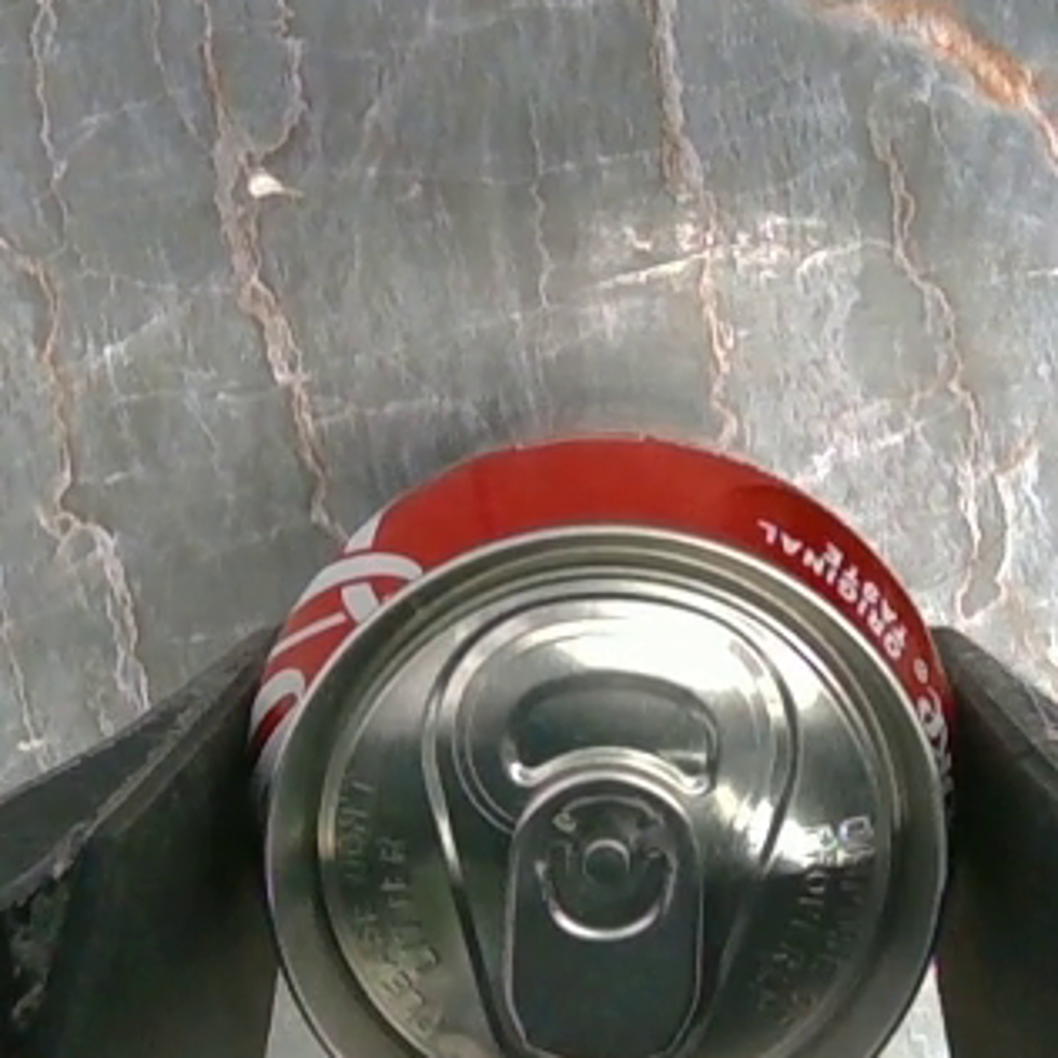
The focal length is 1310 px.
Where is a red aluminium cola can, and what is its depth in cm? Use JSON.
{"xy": [604, 711], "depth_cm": 10.9}
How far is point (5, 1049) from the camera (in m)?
0.07
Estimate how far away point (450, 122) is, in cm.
20.8
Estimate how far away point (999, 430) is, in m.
0.22
